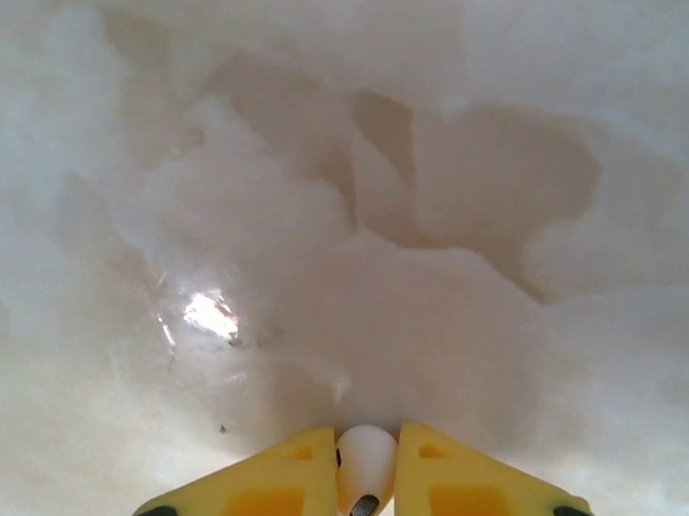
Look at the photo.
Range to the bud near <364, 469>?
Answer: Its depth is about 0.084 m.
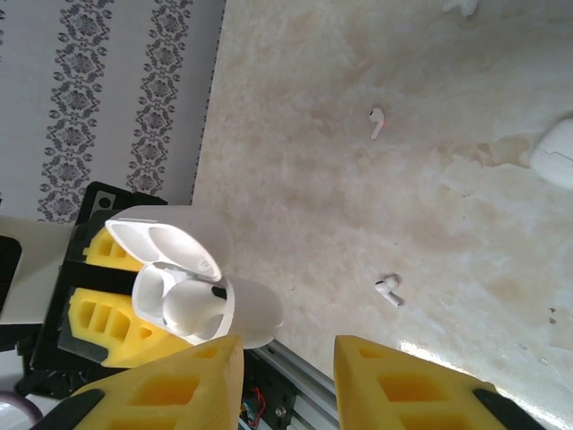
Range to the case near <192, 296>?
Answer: Its depth is about 0.100 m.
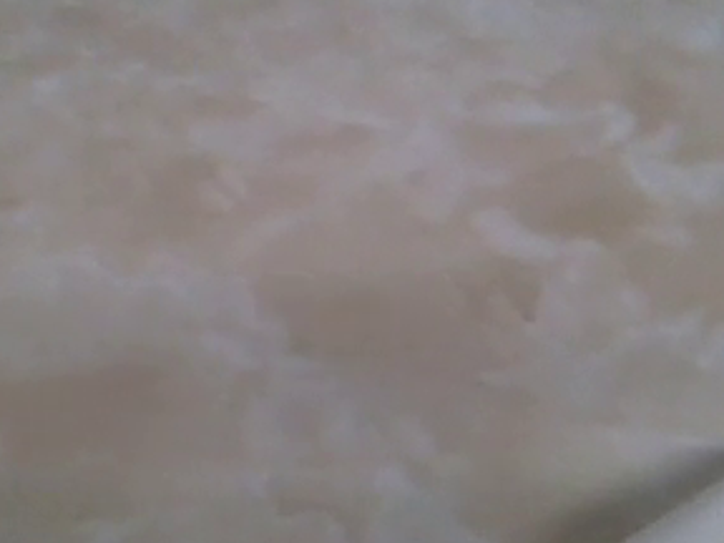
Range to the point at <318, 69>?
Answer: Its depth is about 0.326 m.
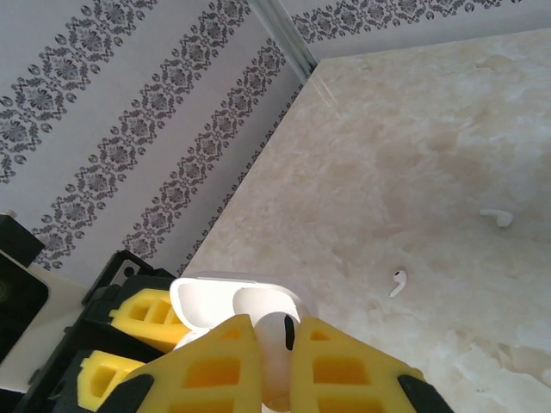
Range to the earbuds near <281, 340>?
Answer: Its depth is about 0.082 m.
